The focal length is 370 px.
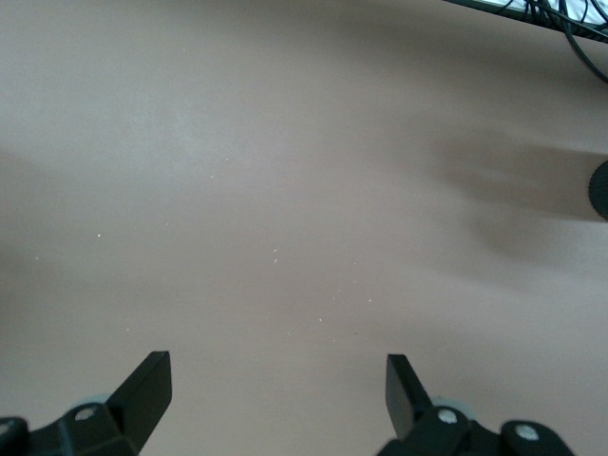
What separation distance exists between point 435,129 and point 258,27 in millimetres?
295

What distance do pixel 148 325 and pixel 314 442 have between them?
0.305 metres

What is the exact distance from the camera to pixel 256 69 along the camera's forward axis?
53.0 centimetres

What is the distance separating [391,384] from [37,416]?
657 mm

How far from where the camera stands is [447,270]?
530mm

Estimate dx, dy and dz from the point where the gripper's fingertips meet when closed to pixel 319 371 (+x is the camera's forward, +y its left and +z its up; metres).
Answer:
(0.379, -0.030, -0.151)

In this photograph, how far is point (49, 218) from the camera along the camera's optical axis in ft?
1.803

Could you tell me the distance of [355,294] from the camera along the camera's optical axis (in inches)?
21.13

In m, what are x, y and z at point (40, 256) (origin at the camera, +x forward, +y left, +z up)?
(0.552, 0.404, -0.040)

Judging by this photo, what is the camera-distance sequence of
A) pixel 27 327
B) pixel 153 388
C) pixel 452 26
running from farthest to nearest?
pixel 27 327
pixel 452 26
pixel 153 388

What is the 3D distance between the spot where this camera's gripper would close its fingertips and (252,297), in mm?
387

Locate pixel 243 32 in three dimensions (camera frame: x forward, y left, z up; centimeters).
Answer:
(52.9, 9.1, 28.5)

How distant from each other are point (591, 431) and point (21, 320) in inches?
34.01

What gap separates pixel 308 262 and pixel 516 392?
359mm

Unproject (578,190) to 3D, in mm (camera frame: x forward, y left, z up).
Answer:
(519, -387, 56)

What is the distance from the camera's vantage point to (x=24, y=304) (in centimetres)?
55.6

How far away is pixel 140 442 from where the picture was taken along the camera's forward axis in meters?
0.122

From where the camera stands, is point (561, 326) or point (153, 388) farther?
point (561, 326)

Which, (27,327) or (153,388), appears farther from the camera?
(27,327)

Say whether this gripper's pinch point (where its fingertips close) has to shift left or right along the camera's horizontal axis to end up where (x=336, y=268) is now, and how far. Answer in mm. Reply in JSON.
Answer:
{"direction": "right", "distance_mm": 55}

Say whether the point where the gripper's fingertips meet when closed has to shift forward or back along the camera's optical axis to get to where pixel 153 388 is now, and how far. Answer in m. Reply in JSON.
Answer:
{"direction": "back", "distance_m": 0.031}

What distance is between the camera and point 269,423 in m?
0.549

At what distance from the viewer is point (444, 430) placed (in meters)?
0.098

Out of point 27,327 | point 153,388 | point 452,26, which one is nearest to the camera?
point 153,388

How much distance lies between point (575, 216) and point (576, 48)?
234 millimetres

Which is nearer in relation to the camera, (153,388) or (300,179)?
(153,388)

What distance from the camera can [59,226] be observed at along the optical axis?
550 millimetres
